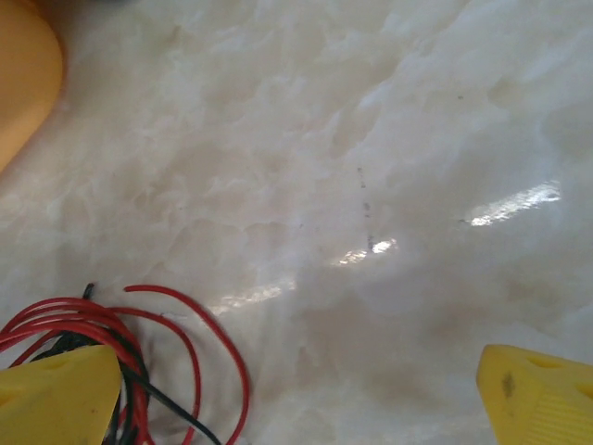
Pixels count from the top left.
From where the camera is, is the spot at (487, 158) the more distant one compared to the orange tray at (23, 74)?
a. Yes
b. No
b
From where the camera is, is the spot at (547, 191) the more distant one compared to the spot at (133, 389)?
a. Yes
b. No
b
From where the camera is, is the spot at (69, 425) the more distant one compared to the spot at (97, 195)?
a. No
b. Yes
a
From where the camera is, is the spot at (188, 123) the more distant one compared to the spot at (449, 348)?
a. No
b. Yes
b
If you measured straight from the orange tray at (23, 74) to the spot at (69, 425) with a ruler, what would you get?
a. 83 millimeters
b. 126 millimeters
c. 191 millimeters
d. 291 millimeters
c
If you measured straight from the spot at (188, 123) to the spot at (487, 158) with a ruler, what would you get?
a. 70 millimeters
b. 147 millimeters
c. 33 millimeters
b
